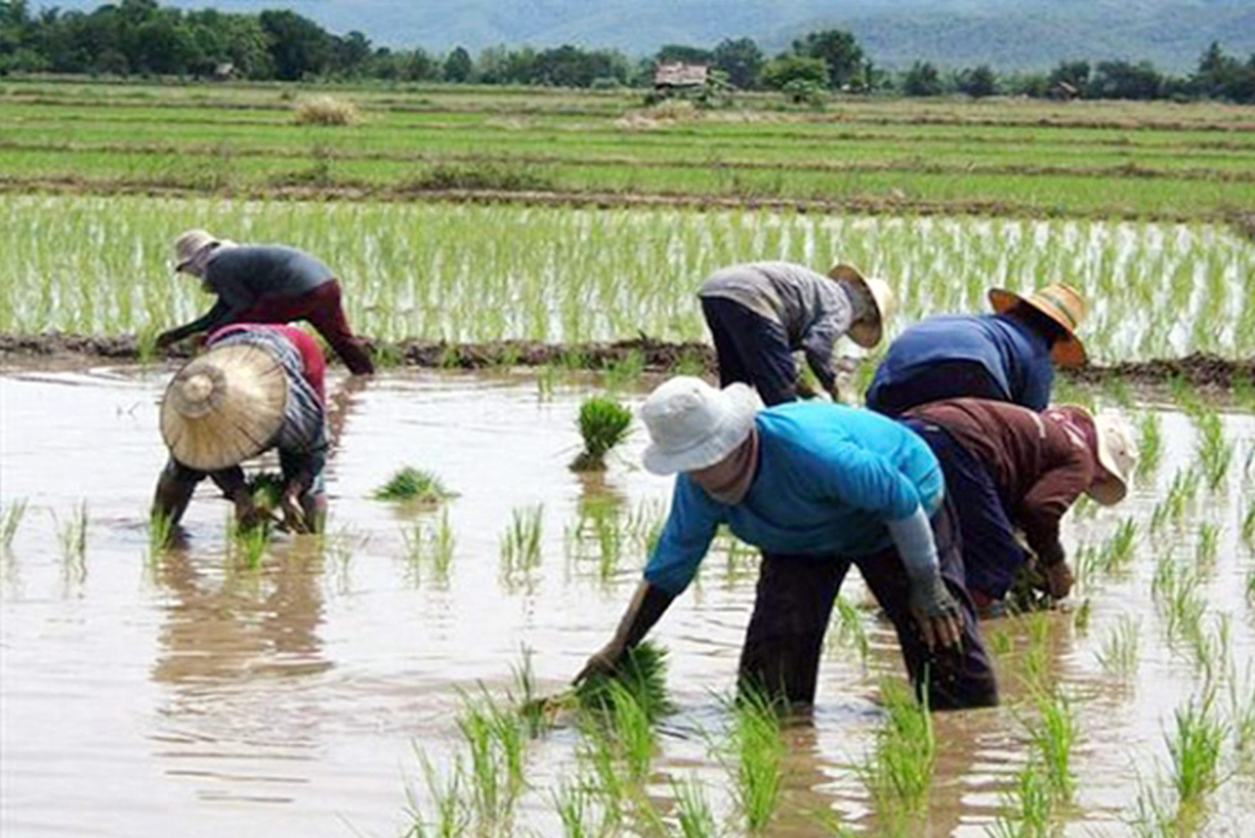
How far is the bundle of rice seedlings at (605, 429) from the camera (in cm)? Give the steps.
Edges: (599, 396), (599, 470)
Physical size ≈ 26.1 cm
Size in the image = 470 - 396 = 74 px
Focal length ≈ 4840 px
Distance from the camera = focal length · physical size / size in the image = 4840 · 26.1 / 74 = 1707.1 cm
